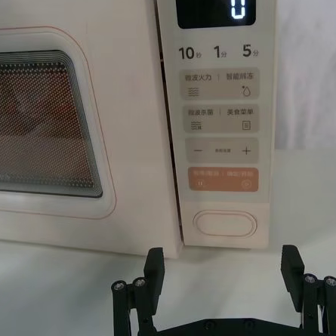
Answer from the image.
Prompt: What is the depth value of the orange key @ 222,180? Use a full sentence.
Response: From the lens, the orange key @ 222,180 is about 0.247 metres away.

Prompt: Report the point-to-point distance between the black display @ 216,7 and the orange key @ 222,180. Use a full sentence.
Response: The Euclidean distance from the black display @ 216,7 to the orange key @ 222,180 measures 0.129 metres.

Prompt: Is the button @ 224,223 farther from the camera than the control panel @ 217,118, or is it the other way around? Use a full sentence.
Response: In terms of distance to the camera, between the button @ 224,223 and the control panel @ 217,118 the larger belongs to the button.

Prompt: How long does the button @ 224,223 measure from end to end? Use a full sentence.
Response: The real-world length of the button @ 224,223 comes to approximately 0.057 metres.

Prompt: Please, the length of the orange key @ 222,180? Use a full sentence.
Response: At full length, the orange key @ 222,180 measures close to 0.059 metres.

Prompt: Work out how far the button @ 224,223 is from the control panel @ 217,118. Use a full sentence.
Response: distance from the button @ 224,223 to the control panel @ 217,118 is roughly 0.099 metres

